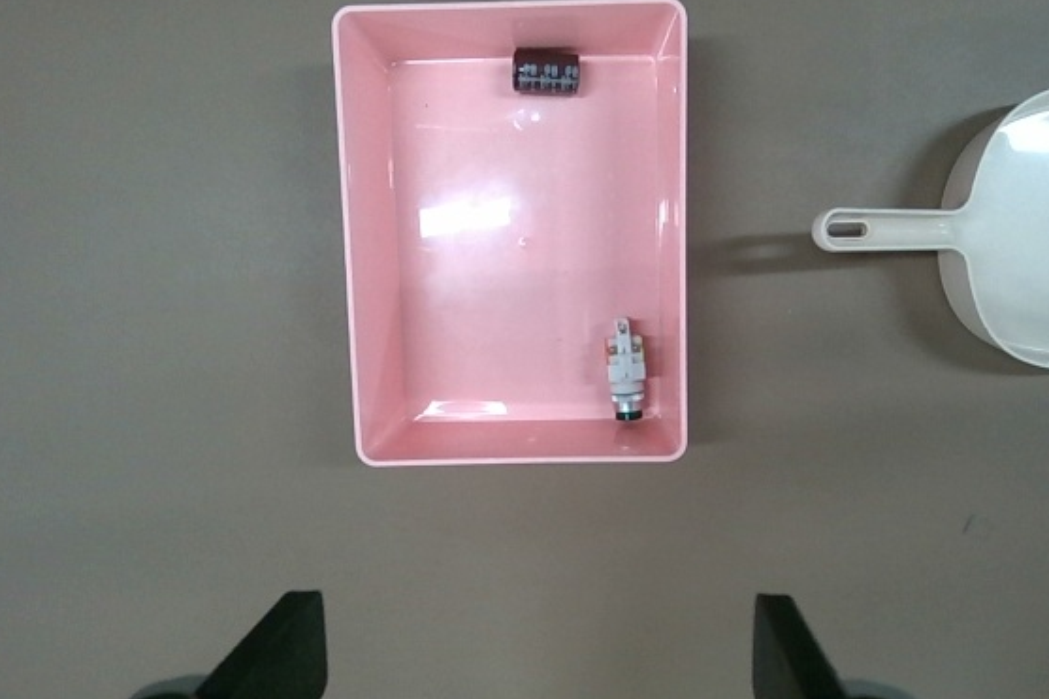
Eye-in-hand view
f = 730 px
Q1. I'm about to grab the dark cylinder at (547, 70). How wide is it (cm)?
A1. Best guess: 3.5 centimeters.

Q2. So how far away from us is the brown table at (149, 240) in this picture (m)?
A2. Its depth is about 0.602 meters.

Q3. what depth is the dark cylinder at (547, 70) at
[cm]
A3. Approximately 57.0 centimeters.

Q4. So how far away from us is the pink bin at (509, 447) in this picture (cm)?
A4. It's roughly 55.5 centimeters from the lens.

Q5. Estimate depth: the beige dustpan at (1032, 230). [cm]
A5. Approximately 60.7 centimeters.

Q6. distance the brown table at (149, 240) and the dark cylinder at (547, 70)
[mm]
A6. Roughly 357 millimeters in a straight line.

